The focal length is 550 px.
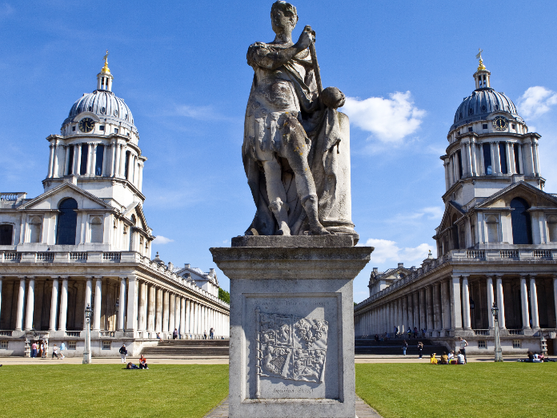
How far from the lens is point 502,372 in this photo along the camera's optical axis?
2544cm

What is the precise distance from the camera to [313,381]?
18.3 feet

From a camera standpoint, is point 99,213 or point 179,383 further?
point 99,213

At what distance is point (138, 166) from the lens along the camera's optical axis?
71.3m

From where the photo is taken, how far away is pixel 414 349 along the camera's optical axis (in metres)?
50.7

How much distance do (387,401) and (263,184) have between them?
9122mm

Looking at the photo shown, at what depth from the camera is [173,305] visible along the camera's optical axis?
222 feet

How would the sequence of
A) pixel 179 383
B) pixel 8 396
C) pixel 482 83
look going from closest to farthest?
pixel 8 396 < pixel 179 383 < pixel 482 83

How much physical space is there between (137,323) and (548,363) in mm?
35991

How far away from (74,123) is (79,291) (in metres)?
20.5

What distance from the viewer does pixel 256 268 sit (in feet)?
18.7

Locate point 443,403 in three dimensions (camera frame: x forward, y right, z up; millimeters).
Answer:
(13604, 4139, -4859)

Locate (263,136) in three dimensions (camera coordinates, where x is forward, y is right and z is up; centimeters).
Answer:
(636, -17, 84)

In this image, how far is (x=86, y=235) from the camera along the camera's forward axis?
59.4m

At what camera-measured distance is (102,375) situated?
25350mm

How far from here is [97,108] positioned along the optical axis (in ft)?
224

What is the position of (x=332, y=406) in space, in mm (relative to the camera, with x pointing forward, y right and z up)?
(5448, 539, -1965)

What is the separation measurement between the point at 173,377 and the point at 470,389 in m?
12.2

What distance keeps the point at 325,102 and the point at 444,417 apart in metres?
7.74

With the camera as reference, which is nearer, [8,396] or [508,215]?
[8,396]

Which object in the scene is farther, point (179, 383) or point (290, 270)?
point (179, 383)

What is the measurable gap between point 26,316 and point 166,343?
43.8 ft

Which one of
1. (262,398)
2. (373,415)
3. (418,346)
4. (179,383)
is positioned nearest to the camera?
(262,398)
